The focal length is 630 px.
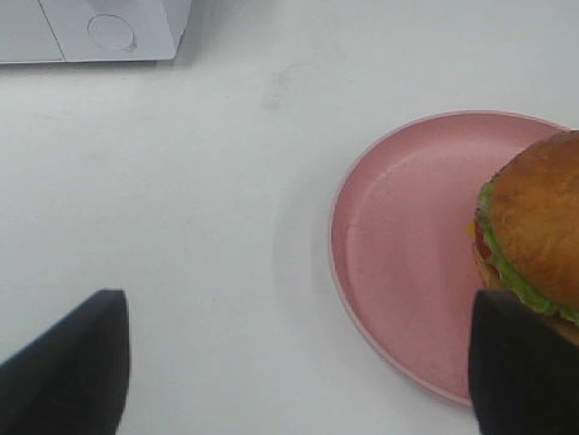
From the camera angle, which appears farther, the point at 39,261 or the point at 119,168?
the point at 119,168

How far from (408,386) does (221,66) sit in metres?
0.309

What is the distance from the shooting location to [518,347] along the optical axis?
0.100 meters

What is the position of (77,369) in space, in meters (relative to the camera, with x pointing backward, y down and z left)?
(-0.094, 0.022, 0.030)

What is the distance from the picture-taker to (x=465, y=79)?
19.99 inches

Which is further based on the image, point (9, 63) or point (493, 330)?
point (9, 63)

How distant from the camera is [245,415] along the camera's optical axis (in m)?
0.358

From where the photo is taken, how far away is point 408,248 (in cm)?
41.1

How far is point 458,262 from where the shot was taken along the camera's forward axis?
1.321 feet

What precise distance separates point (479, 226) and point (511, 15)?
0.914 feet

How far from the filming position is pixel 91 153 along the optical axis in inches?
18.95

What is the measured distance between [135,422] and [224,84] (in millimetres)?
276

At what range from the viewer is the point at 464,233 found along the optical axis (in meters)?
0.415

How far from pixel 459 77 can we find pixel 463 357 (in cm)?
24.4

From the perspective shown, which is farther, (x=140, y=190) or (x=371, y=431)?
(x=140, y=190)

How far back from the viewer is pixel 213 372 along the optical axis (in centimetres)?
37.4

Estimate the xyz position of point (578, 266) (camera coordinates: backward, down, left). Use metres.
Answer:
(-0.309, 0.023, -0.140)

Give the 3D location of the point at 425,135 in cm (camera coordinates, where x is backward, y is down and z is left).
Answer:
(-44.3, -5.8, -9.6)

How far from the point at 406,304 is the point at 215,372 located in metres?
0.120

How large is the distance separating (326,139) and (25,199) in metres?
0.223

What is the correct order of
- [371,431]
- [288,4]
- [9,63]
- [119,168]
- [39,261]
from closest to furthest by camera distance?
1. [371,431]
2. [39,261]
3. [119,168]
4. [9,63]
5. [288,4]

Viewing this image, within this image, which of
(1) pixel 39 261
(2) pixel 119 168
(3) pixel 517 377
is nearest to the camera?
(3) pixel 517 377

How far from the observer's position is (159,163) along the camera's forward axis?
0.471 metres
